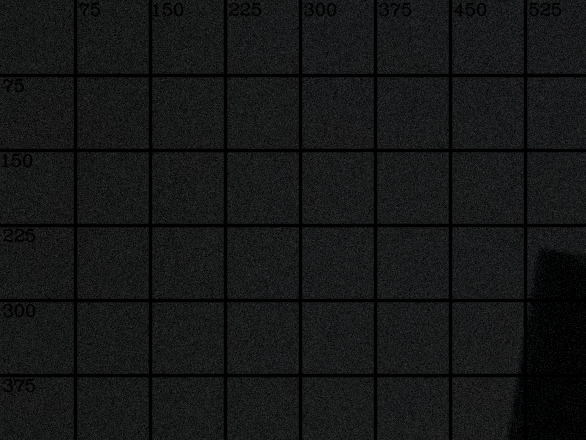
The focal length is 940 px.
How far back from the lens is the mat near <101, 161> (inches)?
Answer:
about 14.7 in
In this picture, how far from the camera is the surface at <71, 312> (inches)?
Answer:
about 14.8 in
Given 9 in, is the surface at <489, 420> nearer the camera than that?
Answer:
no
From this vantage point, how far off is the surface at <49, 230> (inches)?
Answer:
about 14.4 in
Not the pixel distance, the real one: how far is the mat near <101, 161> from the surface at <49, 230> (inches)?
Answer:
about 1.4 in
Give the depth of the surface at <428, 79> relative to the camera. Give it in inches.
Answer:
about 17.4 in
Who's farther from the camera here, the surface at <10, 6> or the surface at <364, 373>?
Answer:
the surface at <364, 373>
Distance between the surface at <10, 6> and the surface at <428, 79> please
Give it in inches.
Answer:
about 7.4 in
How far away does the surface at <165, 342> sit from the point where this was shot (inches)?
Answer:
about 15.7 in
